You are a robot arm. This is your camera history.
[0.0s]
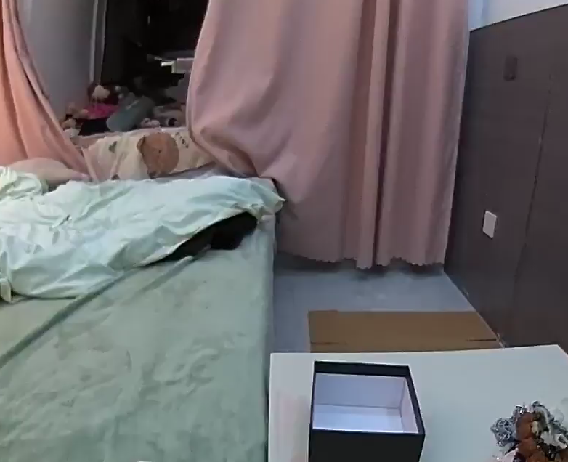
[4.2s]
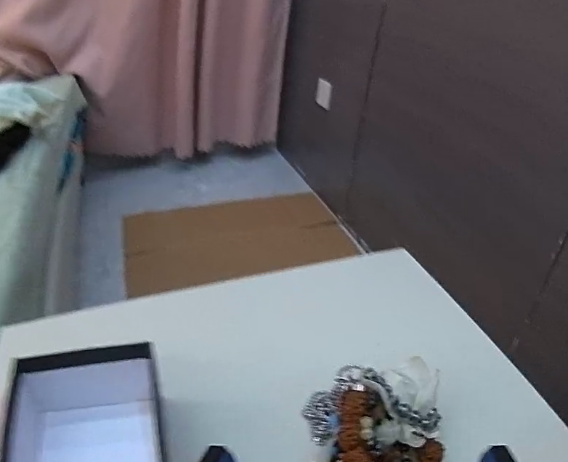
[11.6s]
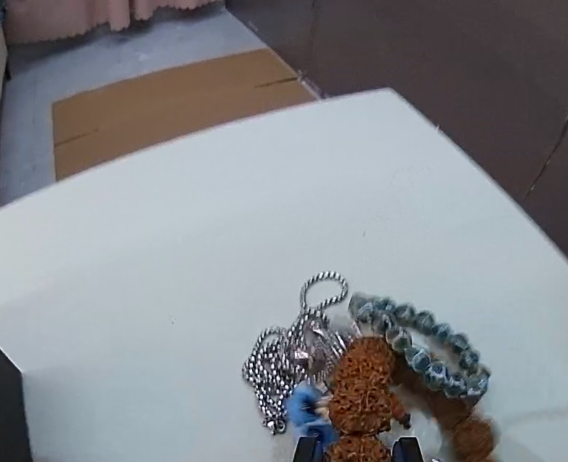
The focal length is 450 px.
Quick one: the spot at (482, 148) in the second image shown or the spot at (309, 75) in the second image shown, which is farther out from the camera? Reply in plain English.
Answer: As for the spot at (309, 75) in the second image shown and the spot at (482, 148) in the second image shown, the farther away is the spot at (309, 75) in the second image shown.
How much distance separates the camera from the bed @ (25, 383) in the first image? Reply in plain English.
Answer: The bed @ (25, 383) in the first image lies at roughly 0.514 m from the camera.
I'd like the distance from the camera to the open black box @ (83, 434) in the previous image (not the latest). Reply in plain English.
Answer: The distance between the camera and the open black box @ (83, 434) in the previous image (not the latest) comes out to 0.279 m.
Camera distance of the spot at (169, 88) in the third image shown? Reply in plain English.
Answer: The depth of the spot at (169, 88) in the third image shown is 1.212 m.
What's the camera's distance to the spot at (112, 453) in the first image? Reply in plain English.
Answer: The spot at (112, 453) in the first image sits 0.402 m from the camera.
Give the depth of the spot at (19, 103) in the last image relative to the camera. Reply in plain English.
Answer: From where the picture was taken, the spot at (19, 103) in the last image is about 1.206 m away.
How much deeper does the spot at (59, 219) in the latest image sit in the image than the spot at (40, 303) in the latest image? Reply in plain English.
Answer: The distance from the camera to the spot at (59, 219) in the latest image minus the distance to the spot at (40, 303) in the latest image comes out to 0.038 m.
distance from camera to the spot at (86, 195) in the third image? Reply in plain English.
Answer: The photo places the spot at (86, 195) in the third image at a depth of 0.256 m.
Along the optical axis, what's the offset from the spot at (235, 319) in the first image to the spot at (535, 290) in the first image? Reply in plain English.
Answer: The difference in camera distance, the spot at (535, 290) in the first image minus the spot at (235, 319) in the first image, is 0.543 m.
